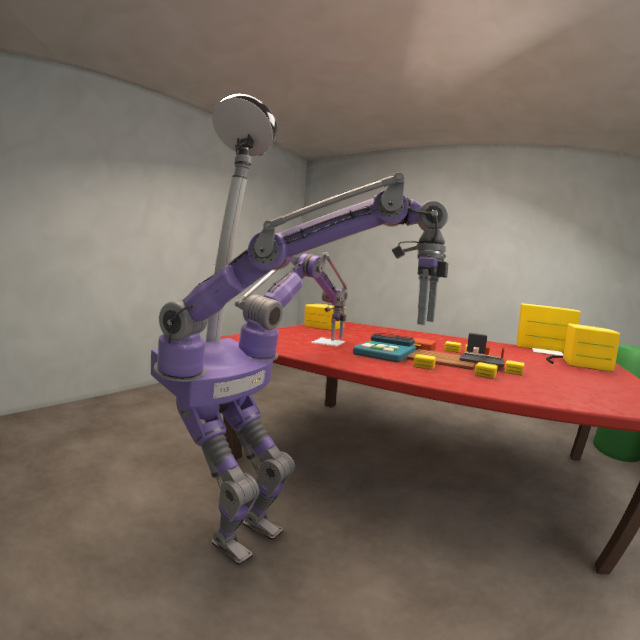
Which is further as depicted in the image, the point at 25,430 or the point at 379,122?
the point at 379,122

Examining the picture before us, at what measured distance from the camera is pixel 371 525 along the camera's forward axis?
1.258 meters

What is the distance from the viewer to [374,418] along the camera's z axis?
8.259ft

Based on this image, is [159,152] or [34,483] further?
[159,152]

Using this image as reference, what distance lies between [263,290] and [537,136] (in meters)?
3.904

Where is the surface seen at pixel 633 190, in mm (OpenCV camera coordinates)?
(3593, -1484, 2151)

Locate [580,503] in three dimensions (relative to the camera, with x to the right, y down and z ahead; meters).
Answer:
(1.481, 1.043, 1.161)

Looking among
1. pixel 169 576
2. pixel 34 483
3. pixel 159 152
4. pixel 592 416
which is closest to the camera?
pixel 592 416

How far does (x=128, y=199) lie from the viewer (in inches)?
93.79

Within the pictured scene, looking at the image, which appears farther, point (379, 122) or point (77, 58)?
point (379, 122)

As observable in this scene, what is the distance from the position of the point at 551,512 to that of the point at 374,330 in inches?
67.60

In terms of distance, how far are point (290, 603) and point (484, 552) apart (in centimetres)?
84.8

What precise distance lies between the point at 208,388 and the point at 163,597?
2.693 feet

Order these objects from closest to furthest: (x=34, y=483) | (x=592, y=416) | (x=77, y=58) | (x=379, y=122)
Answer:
1. (x=592, y=416)
2. (x=34, y=483)
3. (x=77, y=58)
4. (x=379, y=122)

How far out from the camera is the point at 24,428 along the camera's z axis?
150.0cm

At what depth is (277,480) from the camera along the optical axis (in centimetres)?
105.7

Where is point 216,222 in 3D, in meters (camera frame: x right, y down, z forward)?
(-1.152, -1.085, 3.305)

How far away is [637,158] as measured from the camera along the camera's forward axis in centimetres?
203.0

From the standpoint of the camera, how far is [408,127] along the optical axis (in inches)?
121.61

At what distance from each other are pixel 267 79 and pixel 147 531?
3.378 meters

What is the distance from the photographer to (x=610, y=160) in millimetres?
2258

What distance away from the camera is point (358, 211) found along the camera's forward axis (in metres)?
0.688

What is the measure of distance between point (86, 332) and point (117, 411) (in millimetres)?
737
